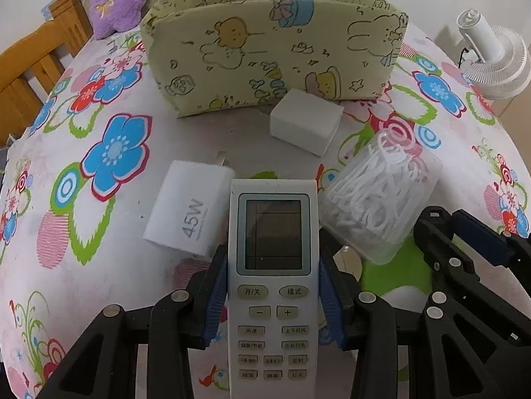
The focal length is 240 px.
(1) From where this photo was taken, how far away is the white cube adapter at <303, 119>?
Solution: About 16.2 cm from the camera.
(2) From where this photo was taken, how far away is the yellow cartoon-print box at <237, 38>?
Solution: About 13.0 cm from the camera.
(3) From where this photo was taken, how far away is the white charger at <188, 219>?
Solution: About 12.6 cm from the camera.
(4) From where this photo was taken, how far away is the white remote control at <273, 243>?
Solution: About 10.8 cm from the camera.
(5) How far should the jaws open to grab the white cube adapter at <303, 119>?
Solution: Looks like 4.8 cm.
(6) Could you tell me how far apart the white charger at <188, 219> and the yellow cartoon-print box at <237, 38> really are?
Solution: About 11.8 cm, straight-line.
